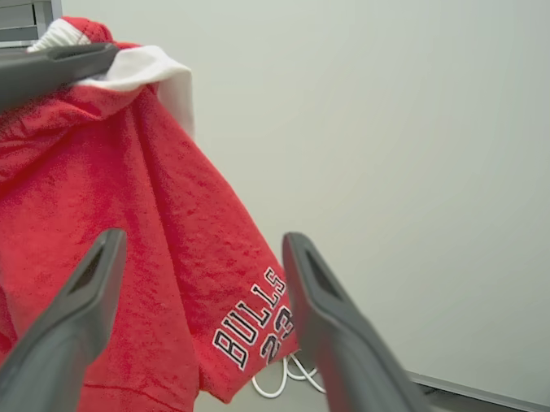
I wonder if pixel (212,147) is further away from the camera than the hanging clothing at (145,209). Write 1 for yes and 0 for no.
1
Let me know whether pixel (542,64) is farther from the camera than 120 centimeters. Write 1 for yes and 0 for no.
0
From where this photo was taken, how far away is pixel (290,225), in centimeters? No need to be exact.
Approximately 74 centimeters.
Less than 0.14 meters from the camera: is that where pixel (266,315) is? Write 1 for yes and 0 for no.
0
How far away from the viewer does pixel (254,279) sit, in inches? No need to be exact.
8 inches or so.
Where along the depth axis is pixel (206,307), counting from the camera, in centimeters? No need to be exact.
Pixel (206,307) sits about 20 centimeters away.
